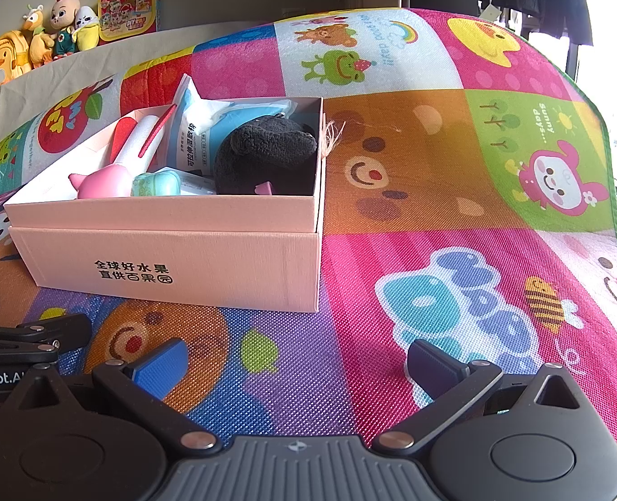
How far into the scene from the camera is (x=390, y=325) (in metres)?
0.17

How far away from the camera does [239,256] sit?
151 mm

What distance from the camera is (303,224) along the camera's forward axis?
141 mm

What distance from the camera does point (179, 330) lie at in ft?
0.53

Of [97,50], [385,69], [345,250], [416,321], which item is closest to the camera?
[416,321]

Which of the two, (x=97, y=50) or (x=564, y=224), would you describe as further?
(x=97, y=50)

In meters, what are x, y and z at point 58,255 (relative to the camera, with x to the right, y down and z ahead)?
(-0.149, 0.001, 0.159)

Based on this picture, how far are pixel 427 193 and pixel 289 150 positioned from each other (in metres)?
0.16

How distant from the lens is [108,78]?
0.36 metres

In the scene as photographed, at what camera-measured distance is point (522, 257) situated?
22.0cm

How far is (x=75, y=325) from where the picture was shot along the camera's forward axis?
0.14 metres

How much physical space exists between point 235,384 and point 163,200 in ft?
0.29

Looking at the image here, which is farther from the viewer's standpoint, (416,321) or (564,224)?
(564,224)

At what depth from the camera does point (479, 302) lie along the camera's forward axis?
0.596ft

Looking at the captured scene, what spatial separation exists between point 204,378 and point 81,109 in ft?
1.34

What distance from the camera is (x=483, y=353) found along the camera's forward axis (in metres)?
0.15

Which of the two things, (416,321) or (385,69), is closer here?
(416,321)

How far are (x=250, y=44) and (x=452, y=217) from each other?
288 millimetres

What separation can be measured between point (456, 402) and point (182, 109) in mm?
286

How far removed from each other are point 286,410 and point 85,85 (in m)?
1.17

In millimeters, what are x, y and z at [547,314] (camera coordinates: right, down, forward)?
(153, 39, 172)

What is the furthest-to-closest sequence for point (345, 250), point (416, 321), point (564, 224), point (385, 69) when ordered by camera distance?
point (385, 69)
point (564, 224)
point (345, 250)
point (416, 321)

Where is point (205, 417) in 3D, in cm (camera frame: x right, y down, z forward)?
(-4.4, 7.1, 12.5)
